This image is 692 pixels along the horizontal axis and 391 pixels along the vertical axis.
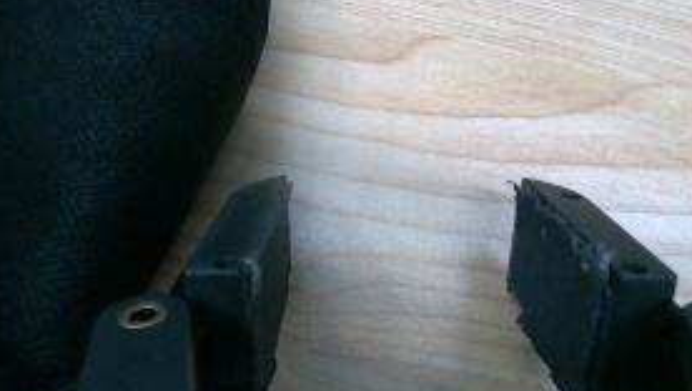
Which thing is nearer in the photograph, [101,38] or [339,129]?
[101,38]

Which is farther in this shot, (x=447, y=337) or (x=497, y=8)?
(x=497, y=8)

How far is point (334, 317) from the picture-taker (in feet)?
0.402

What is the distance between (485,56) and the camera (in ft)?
0.473

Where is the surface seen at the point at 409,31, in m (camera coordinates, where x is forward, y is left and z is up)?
(0.148, -0.017, 0.045)

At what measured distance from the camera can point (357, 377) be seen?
0.387ft

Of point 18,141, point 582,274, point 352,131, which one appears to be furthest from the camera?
point 352,131

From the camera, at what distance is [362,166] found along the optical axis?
0.135m

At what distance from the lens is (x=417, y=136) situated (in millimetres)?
136

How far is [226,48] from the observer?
0.392 ft

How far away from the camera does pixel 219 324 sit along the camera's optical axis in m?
0.072

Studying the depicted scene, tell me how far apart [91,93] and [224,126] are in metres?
0.029

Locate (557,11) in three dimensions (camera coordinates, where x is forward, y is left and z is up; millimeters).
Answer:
(151, -59, 51)

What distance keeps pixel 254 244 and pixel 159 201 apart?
0.152 feet

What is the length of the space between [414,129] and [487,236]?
0.105 ft

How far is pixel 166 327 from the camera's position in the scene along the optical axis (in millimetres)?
65

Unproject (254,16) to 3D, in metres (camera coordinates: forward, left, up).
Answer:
(0.126, 0.021, 0.041)

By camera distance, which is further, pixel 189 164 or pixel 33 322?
pixel 189 164

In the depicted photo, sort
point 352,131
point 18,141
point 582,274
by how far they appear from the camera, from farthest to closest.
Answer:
1. point 352,131
2. point 18,141
3. point 582,274

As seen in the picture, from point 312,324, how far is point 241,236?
0.050 m

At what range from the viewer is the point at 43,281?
0.102 meters

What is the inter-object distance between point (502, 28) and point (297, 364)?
0.336 feet

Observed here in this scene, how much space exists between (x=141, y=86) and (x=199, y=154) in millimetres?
19
